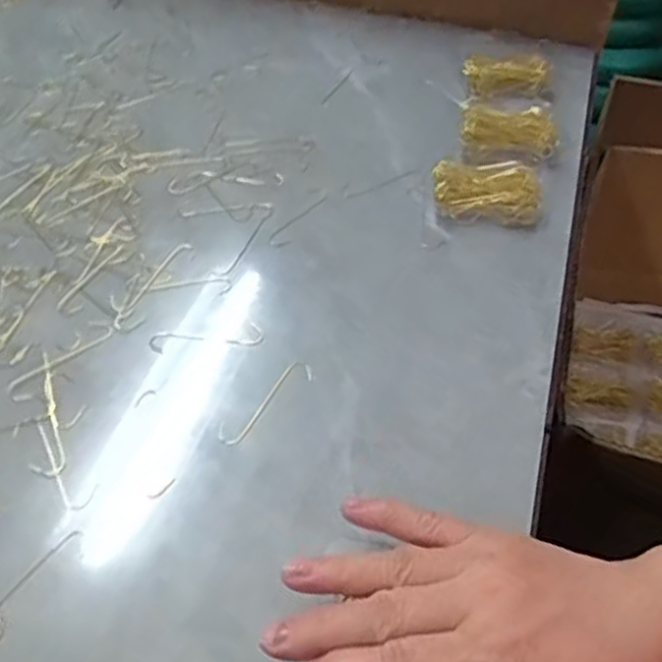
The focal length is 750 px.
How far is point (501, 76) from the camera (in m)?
0.59
